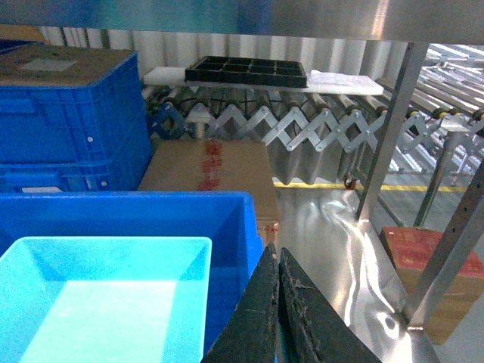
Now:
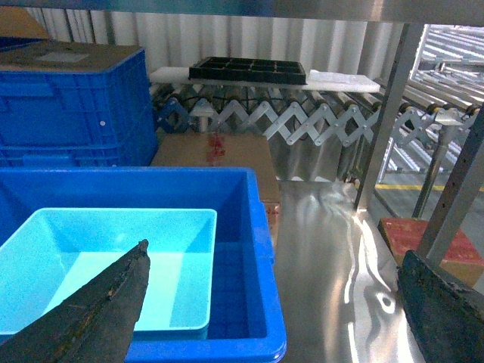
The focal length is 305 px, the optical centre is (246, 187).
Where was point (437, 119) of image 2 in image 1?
[443, 124]
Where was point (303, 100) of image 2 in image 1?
[303, 102]
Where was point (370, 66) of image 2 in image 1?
[372, 65]
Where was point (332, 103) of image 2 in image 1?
[332, 104]
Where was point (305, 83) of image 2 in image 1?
[305, 86]
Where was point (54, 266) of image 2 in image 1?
[38, 297]
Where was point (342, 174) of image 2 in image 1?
[342, 175]
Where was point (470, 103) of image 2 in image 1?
[476, 107]
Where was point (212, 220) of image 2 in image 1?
[206, 249]
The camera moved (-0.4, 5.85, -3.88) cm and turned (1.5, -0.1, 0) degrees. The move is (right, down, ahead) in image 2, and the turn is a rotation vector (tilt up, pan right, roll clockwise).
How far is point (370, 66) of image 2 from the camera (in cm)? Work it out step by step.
Match in image 1: (372, 65)
Lens distortion: small
Without the rotation = (372, 65) rotated by (-1.5, 0.1, 0) degrees = (371, 74)
Parallax in y = 74 - 66 = 8 px, too small to triangulate
Depth by eye ≈ 159.3 cm
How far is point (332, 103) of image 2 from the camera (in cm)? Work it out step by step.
Match in image 1: (332, 104)
Lens distortion: small
Without the rotation = (332, 104) rotated by (-1.5, 0.1, 0) degrees = (332, 112)
Parallax in y = 112 - 103 = 9 px, too small to triangulate
Depth by eye ≈ 116.0 cm
